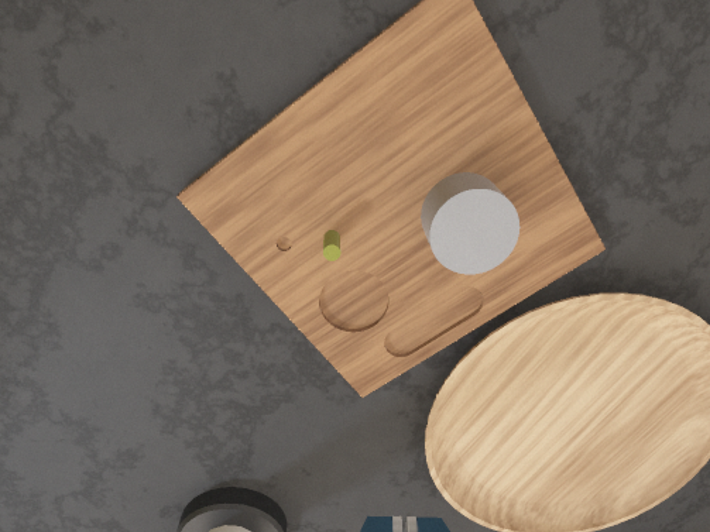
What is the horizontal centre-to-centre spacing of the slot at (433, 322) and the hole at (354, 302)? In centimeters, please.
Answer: 5.7
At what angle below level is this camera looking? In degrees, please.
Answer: 66
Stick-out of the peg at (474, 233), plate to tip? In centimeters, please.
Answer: 3.4
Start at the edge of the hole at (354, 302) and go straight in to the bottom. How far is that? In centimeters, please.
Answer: 0.4
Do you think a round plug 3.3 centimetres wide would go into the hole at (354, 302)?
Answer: yes
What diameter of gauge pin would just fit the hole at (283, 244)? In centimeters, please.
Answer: 0.9
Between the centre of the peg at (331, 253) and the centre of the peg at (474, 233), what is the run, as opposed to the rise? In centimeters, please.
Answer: 8.2
